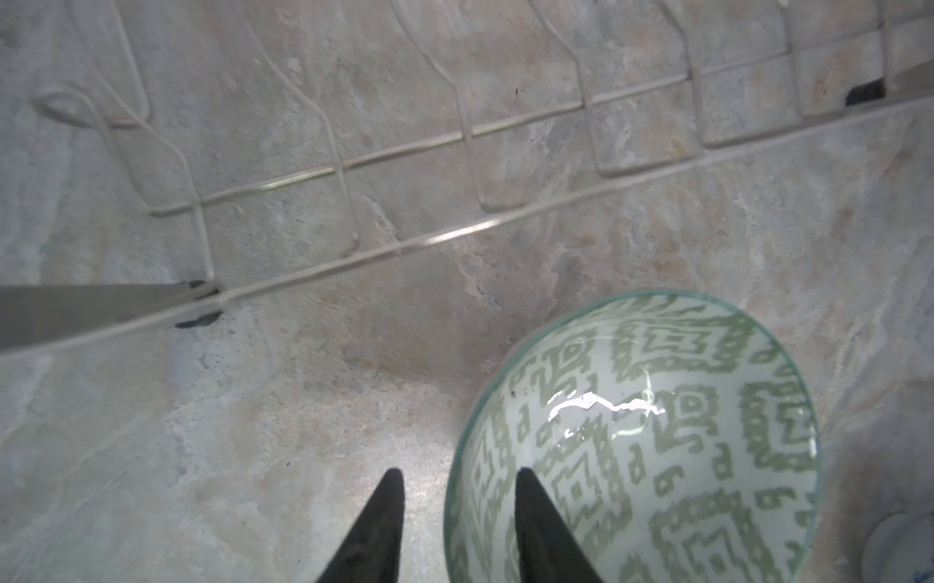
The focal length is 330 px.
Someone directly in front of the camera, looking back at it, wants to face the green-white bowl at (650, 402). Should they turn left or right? left
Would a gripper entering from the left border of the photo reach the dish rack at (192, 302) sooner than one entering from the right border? yes
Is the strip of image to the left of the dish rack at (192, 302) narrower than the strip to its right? yes
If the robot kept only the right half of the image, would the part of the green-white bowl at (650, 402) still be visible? yes
